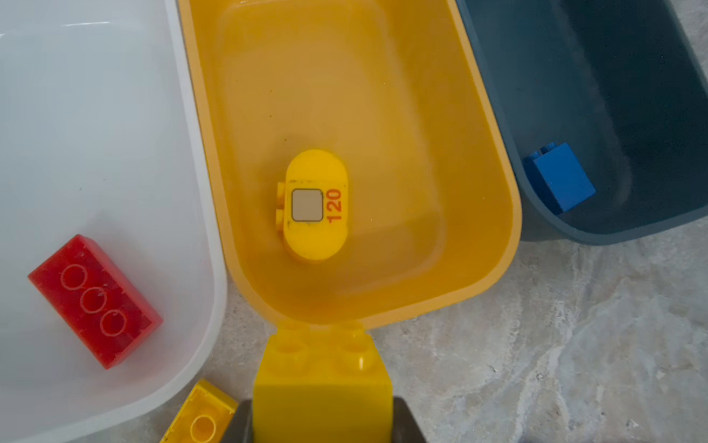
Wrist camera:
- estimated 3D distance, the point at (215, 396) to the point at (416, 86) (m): 0.233
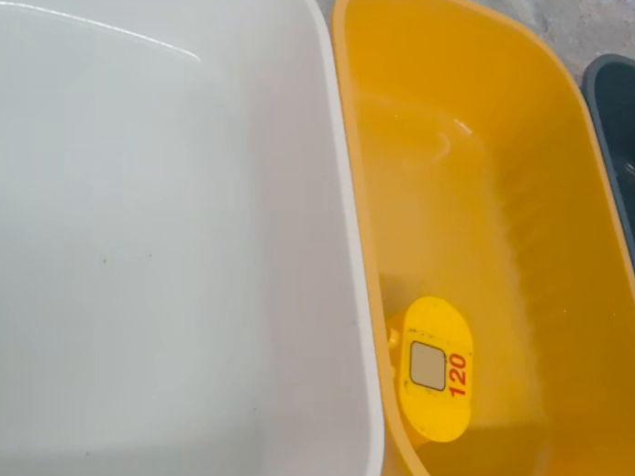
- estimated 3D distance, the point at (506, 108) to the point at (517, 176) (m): 0.037
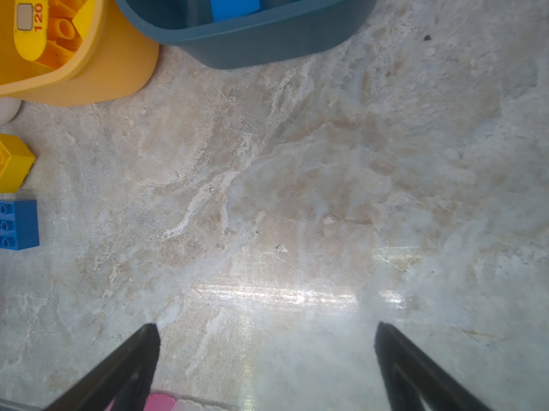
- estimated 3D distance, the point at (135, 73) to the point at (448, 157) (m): 0.233
